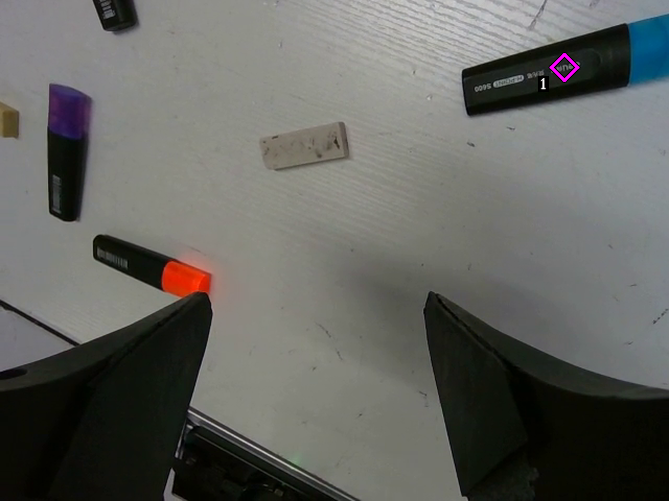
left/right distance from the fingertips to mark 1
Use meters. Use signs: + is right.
+0.115
